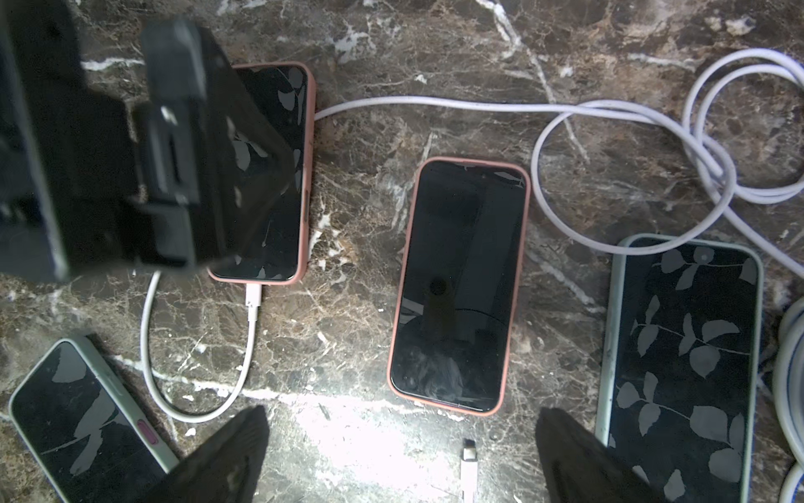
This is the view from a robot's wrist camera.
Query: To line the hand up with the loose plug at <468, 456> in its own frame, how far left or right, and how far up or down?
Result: Right by 1.8 inches / down by 3.9 inches
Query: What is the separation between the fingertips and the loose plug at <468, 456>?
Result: Approx. 4.6 inches
